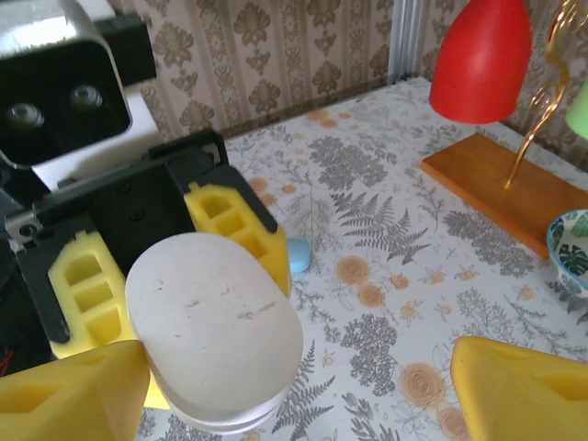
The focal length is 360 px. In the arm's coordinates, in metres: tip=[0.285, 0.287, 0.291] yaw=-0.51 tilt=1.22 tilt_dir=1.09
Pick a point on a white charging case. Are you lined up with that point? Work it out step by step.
White charging case: pixel (217, 326)
Spot straight below the gripper: (302, 365)
Error right in the picture ≈ -0.023 m
Error up in the picture ≈ 0.008 m
Picture right, in the arm's axes = (cos(yaw), sin(yaw)) = (cos(-0.51), sin(-0.51)) = (0.873, -0.488)
Picture up, in the arm's axes = (-sin(yaw), cos(yaw)) = (0.488, 0.873)
Move = error right × picture right + error up × picture up = -0.023 × (0.873, -0.488) + 0.008 × (0.488, 0.873) = (-0.016, 0.018) m
New position = tip + move = (0.285, 0.287) + (-0.016, 0.018) = (0.269, 0.305) m
Length of the move = √((-0.016)² + 0.018²) = 0.024 m
Lined up (within 0.02 m)? 0.024 ≥ 0.02, so no
